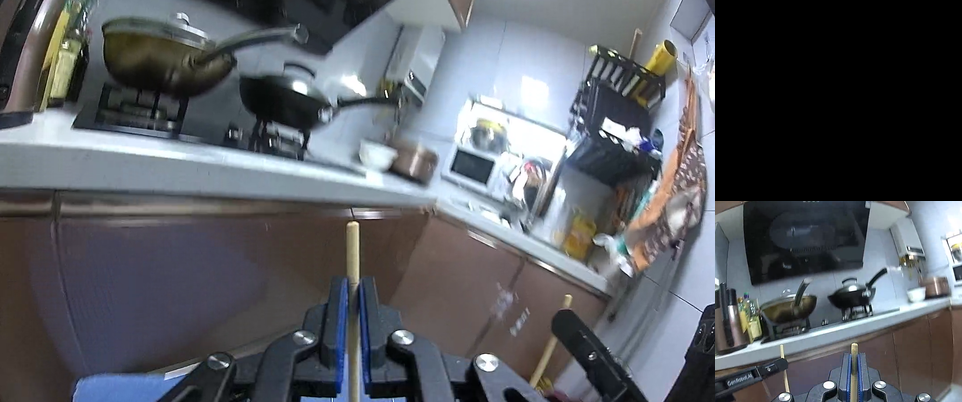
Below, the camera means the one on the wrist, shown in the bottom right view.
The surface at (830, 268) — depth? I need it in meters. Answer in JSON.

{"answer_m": 1.086}

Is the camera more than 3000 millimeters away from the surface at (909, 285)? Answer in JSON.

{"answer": false}

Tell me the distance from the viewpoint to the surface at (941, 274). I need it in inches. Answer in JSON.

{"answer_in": 50.0}

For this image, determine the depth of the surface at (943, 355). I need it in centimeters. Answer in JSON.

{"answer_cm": 71.5}

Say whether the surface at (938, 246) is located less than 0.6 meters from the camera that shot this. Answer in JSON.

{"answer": false}

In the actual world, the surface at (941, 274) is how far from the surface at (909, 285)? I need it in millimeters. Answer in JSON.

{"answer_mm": 427}

